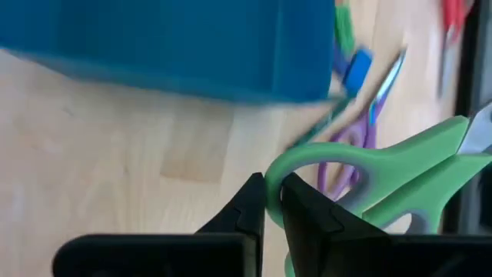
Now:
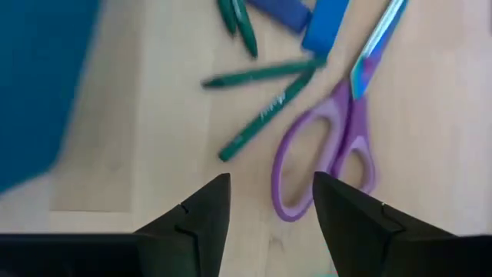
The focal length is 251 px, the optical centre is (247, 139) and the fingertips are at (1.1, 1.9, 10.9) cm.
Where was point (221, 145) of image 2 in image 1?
[287, 142]
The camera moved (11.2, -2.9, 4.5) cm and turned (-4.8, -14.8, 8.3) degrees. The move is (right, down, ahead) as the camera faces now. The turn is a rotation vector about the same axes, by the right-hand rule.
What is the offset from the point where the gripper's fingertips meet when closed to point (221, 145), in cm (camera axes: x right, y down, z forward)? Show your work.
In image 1: (287, 142)
Lens distortion: small
Without the rotation = (287, 142) rotated by (4.8, 14.8, -8.3) degrees = (356, 109)
Disparity in x = 356 - 221 = 135 px
Pixels from centre = 356 - 247 = 109 px
Depth = (focal length * move right - pixels from centre * move ahead) / disparity = (251 * 11.2 - 109 * 4.5) / 135 = (2811.2 - 490.5) / 135 = 2320.7 / 135 = 17.2 cm
Right of the camera = (x - centre x) * depth / focal length = (221 - 247) * 17.2 / 251 = -1.8 cm
Down from the camera = (y - centre y) * depth / focal length = (145 - 139) * 17.2 / 251 = 0.4 cm
Offset = (right, down, depth) - fingertips = (-1.8, 0.4, 17.2) - (1.1, 1.9, 10.9) = (-2.9, -1.5, 6.3) cm
Is that point where the fingertips would close? no
